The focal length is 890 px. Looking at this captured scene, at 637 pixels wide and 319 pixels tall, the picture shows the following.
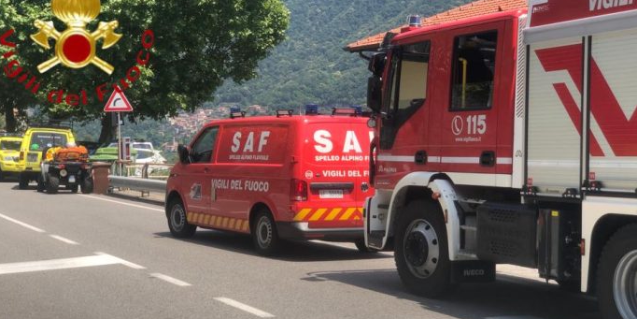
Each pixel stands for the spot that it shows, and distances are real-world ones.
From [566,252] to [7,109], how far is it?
48.9 metres

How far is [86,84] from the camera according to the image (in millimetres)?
37192

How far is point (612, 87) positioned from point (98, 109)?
3326 centimetres

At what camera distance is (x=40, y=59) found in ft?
123

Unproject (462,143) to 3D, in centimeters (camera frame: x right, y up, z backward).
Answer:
(135, 15, -836)

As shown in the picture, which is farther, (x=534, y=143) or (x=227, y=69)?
(x=227, y=69)

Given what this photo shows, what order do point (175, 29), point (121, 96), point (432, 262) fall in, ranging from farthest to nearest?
1. point (175, 29)
2. point (121, 96)
3. point (432, 262)

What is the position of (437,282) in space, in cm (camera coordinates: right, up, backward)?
(114, -117, -856)

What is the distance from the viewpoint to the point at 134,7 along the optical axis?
36.1m

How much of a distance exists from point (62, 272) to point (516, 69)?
5805mm

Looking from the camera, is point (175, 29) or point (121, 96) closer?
point (121, 96)

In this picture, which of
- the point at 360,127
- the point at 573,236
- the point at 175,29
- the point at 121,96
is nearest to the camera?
the point at 573,236

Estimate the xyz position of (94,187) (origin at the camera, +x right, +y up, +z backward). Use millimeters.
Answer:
(-6897, -864, -27509)

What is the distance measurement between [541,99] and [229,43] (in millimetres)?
34259

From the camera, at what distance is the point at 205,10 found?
126ft

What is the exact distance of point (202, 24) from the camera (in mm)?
38772

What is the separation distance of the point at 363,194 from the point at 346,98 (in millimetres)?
31308

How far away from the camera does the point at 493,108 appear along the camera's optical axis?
7.99 m

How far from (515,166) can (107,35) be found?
3026 centimetres

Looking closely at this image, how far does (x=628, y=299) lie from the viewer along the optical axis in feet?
21.9

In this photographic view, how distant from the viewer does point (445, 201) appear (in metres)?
8.33

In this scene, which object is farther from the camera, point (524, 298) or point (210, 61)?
point (210, 61)

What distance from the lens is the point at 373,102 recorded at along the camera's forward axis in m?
9.30
